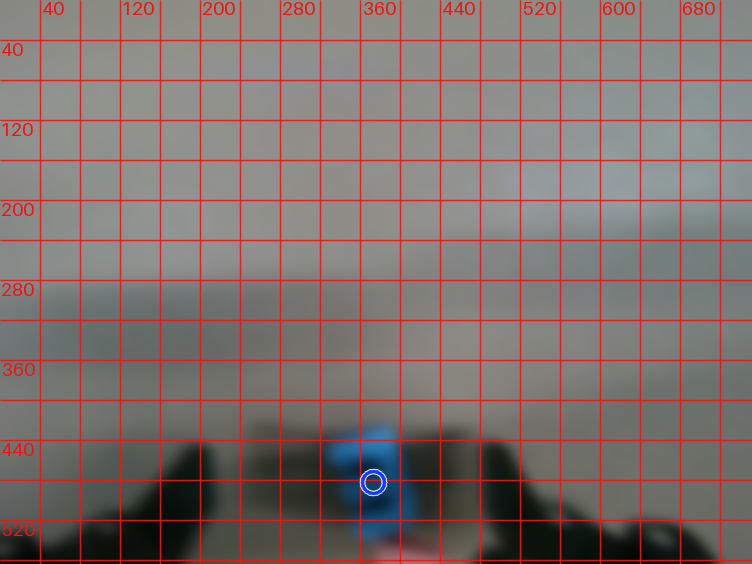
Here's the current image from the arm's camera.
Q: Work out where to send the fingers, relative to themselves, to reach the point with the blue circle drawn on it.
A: Right: 0.9 centimetres / down: 0.9 centimetres / back: 0.6 centimetres.
